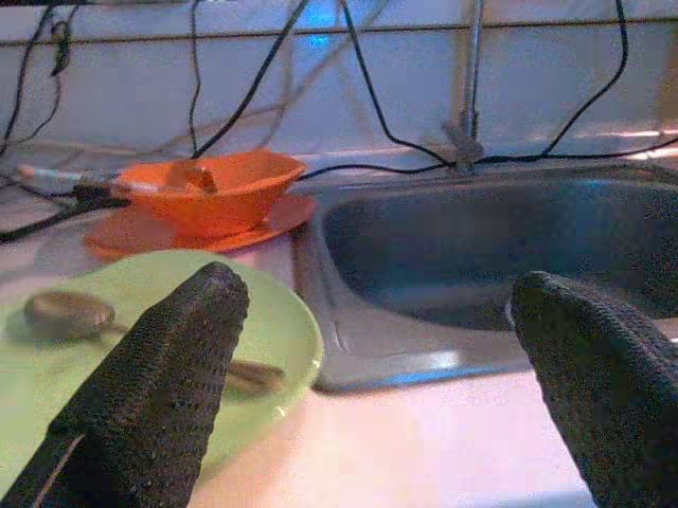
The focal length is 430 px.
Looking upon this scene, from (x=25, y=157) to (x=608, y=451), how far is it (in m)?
0.692

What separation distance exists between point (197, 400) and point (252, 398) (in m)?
0.135

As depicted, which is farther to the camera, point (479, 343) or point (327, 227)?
point (327, 227)

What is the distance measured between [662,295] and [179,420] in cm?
65.5

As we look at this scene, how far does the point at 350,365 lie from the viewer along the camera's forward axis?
0.762ft

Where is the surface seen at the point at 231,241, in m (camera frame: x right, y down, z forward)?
(-0.104, -0.013, 0.405)

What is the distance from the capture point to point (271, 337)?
0.247 metres

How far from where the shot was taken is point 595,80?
637mm

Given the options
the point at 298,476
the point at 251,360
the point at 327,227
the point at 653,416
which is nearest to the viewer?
the point at 653,416

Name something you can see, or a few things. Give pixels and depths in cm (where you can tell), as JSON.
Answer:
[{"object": "green plate", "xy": [128, 319]}, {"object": "spoon", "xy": [69, 311], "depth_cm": 26.9}]

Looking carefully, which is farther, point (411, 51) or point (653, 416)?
point (411, 51)

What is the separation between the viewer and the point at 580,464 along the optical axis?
7.8 centimetres

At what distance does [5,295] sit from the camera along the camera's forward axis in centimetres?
33.2

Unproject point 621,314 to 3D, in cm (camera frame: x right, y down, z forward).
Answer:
(4.8, 1.0, 7.3)

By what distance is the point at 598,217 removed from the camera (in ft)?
1.936

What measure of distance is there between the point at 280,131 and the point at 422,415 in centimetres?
48.5

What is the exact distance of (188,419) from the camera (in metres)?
0.072

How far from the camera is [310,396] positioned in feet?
0.704
